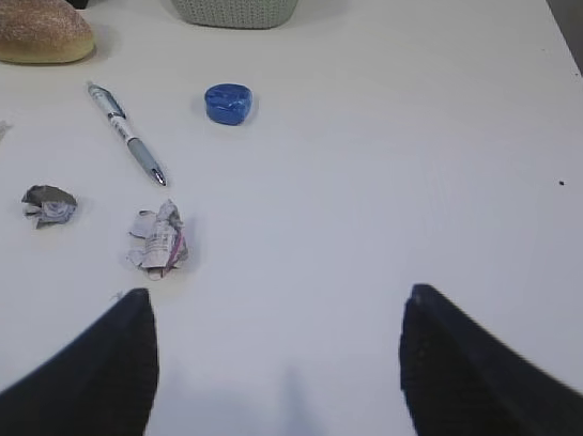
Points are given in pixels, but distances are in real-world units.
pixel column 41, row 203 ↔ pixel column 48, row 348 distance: 104mm
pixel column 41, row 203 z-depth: 376mm
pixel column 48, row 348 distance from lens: 340mm
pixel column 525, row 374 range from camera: 83mm
